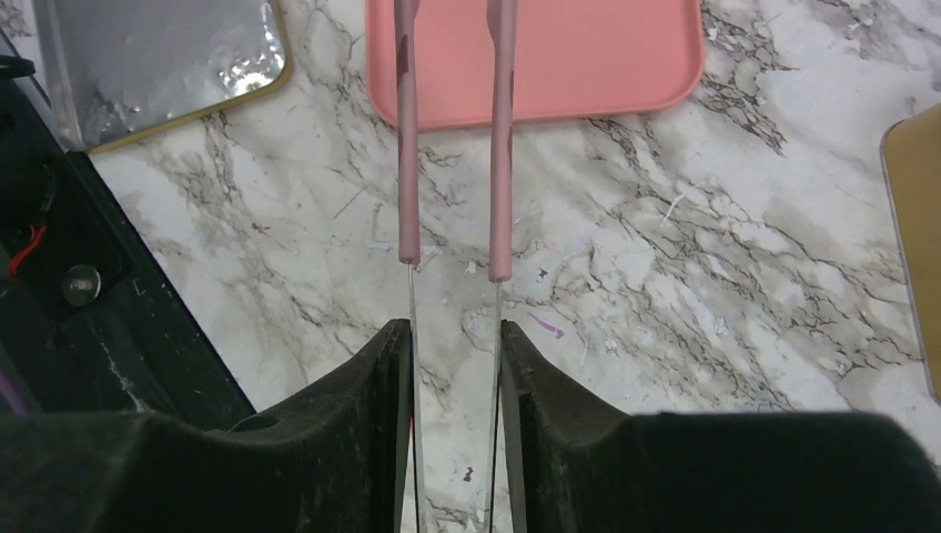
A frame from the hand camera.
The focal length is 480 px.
Are the gripper fingertips closer than 100 mm to the pink tray at (609, 52)?

no

